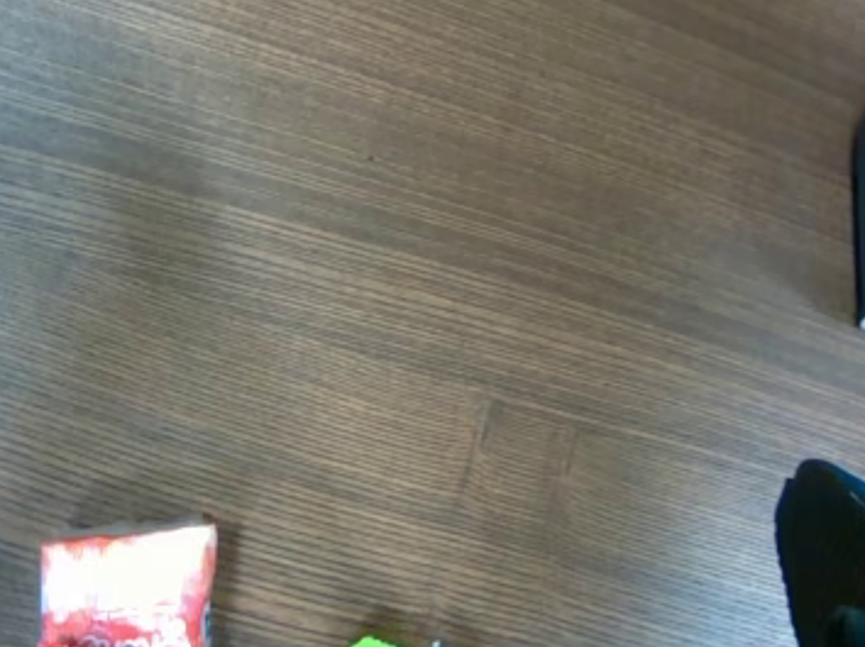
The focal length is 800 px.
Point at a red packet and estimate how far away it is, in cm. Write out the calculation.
Location: (128, 579)
Opposite edges: (42, 593), (208, 593)
Span in pixels = 208 − 42 = 166 px
Physical span ≈ 4.8 cm
Distance from the camera = focal length × physical span / span in pixels = 800 × 4.8 / 166 = 23.1 cm
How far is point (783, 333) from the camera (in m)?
0.341
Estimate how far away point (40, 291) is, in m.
0.279
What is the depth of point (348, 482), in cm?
28.8
